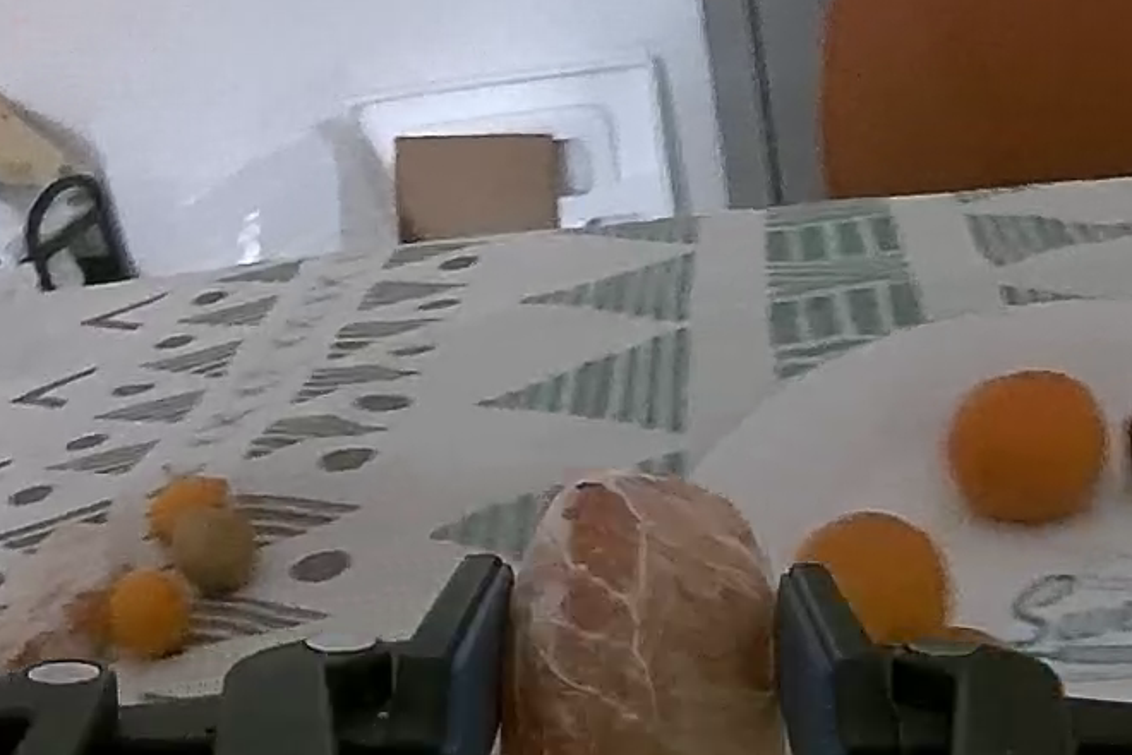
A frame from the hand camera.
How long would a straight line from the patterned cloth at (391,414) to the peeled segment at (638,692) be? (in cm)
33.7
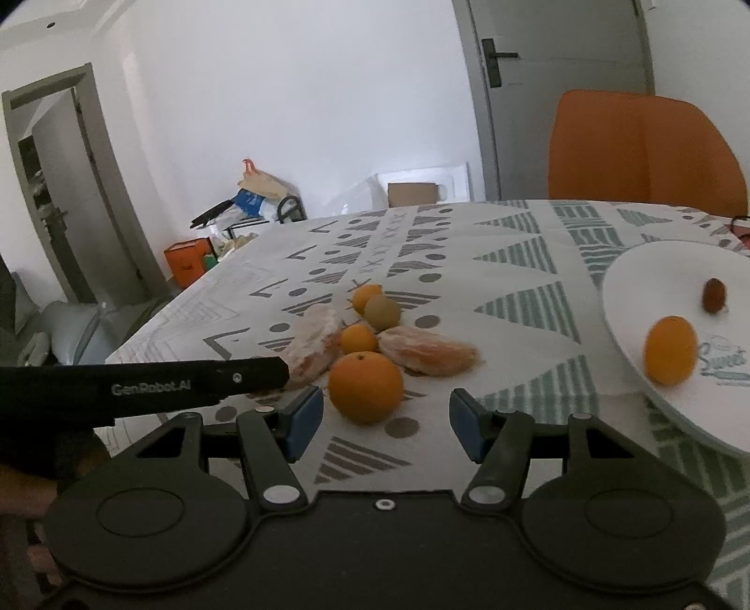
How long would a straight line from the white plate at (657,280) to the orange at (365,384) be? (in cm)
21.8
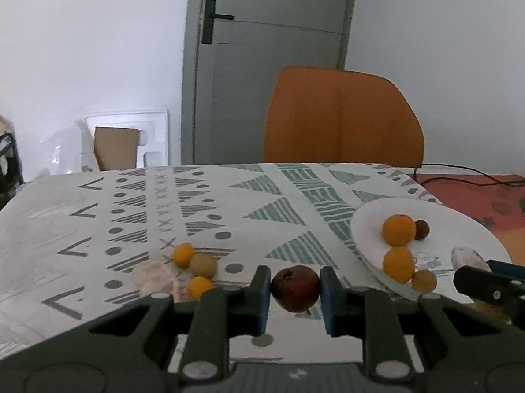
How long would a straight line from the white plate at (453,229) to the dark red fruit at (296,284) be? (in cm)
35.0
